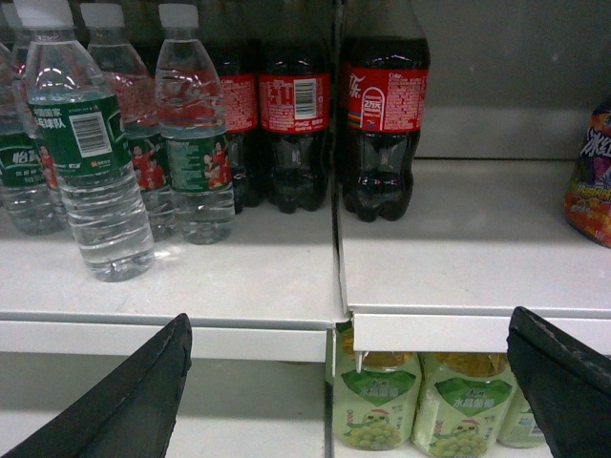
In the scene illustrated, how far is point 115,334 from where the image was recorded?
313 millimetres

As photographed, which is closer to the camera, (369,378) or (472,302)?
(472,302)

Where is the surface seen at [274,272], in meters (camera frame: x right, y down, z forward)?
(-0.036, 0.033, 0.368)

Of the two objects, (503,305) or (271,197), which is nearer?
(503,305)

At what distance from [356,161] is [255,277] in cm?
16.6

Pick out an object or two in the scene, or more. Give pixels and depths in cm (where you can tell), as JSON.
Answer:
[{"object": "water", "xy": [91, 157]}, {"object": "shelf", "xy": [268, 277], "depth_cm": 36.2}]

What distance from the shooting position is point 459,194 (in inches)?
19.90

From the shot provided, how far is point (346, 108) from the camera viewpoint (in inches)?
16.40

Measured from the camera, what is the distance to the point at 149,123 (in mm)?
356

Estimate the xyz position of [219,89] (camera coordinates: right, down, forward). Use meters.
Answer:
(-0.085, -0.138, 0.350)

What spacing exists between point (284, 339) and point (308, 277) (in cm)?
7.2

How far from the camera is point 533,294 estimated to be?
32.3 cm

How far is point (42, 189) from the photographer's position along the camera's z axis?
1.323 feet

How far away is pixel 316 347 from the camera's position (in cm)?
31.2

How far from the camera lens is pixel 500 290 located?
328 millimetres

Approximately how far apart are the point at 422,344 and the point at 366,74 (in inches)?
9.86

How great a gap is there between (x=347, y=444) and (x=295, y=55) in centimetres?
44.5

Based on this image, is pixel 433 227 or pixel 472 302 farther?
pixel 433 227
